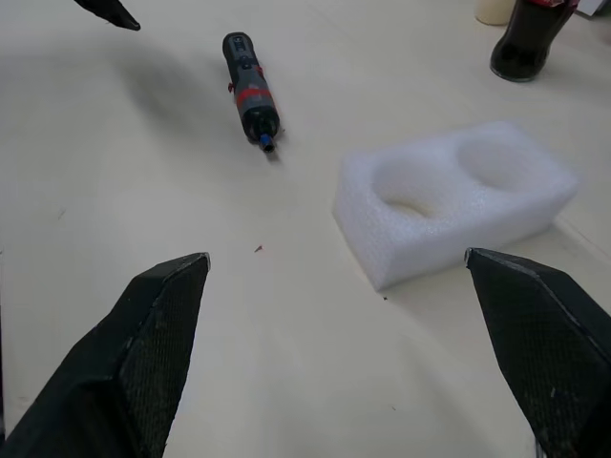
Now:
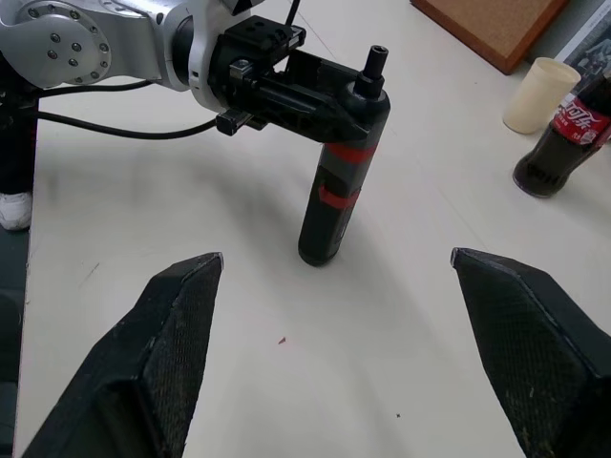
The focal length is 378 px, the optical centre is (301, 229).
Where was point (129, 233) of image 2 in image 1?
[92, 178]
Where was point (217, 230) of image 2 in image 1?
[181, 161]
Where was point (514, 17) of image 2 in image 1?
out of view
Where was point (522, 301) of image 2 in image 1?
on the gripper
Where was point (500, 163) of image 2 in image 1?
[475, 57]
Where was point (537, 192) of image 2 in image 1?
[518, 76]
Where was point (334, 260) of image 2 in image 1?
hidden
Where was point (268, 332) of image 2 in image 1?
[244, 245]
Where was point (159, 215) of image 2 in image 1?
[120, 157]
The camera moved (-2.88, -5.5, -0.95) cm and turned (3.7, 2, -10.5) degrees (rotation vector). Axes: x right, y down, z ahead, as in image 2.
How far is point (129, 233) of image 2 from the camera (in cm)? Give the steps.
Same point in image 1: (92, 178)
Lens distortion: small
Corrected for the turn = (92, 178) rotated by (-3.7, -2, 10.5) degrees = (87, 163)
Disparity in y = 163 - 233 = -70 px
Pixels from centre = 163 - 229 = -66 px
Depth = (focal length * move down - pixels from centre * move ahead) / disparity = (378 * (-5.5) - (-66) * (-0.95)) / (-70) = (-2079 - 62.7) / (-70) = -2141.7 / (-70) = 30.6 cm
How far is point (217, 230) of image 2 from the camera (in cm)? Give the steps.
Same point in image 1: (181, 161)
Lens distortion: small
Corrected for the turn = (181, 161) rotated by (-3.7, -2, 10.5) degrees = (180, 163)
Disparity in y = 163 - 230 = -67 px
Pixels from centre = 163 - 229 = -66 px
Depth = (focal length * move down - pixels from centre * move ahead) / disparity = (378 * (-5.5) - (-66) * (-0.95)) / (-67) = (-2079 - 62.7) / (-67) = -2141.7 / (-67) = 32.0 cm
